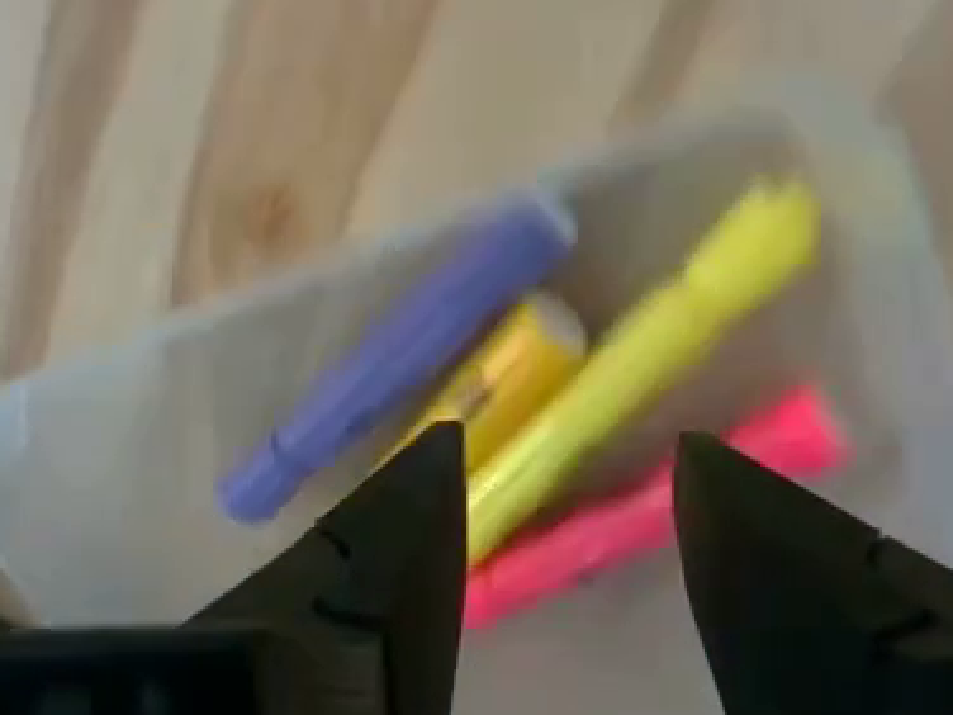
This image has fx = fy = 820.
The real-world width of the purple marker at <505, 259> is close to 0.020 m.
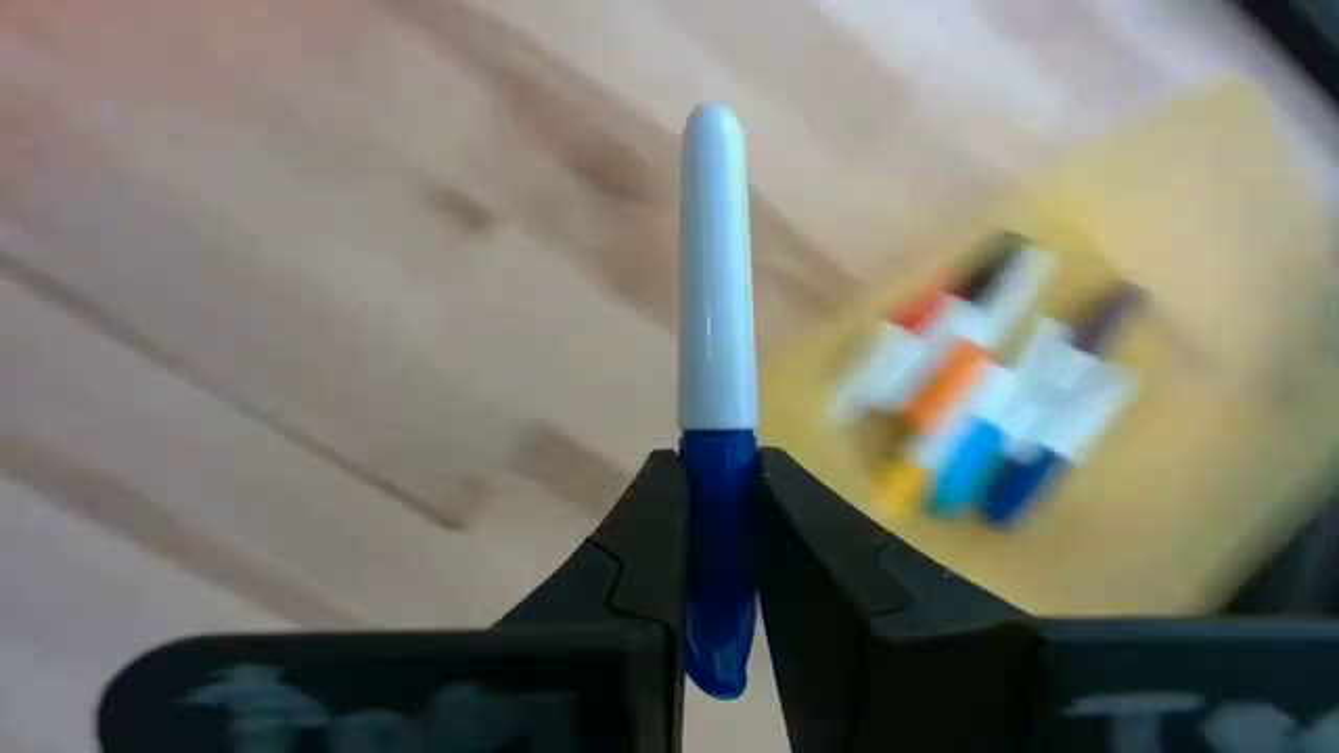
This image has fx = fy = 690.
The real-world width of the blue marker at <718, 362> is close to 0.011 m.
